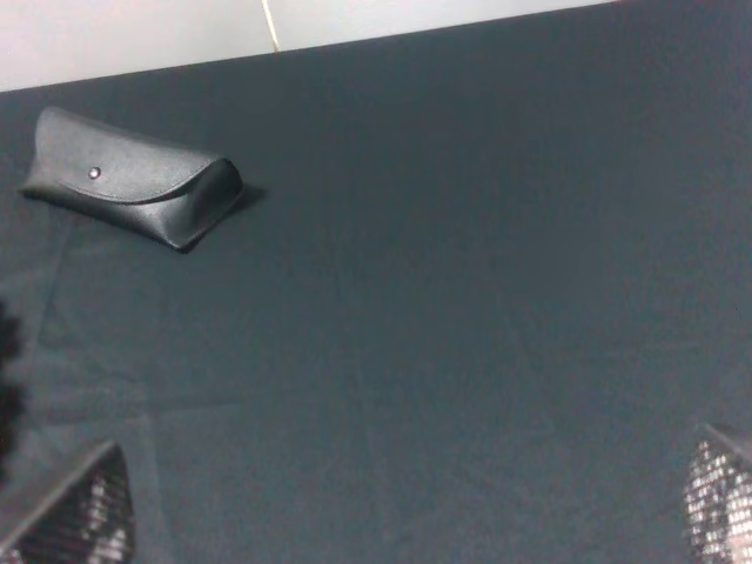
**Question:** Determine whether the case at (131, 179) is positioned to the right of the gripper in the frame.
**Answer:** no

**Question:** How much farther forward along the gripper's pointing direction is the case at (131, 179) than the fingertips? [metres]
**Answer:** ~0.377 metres

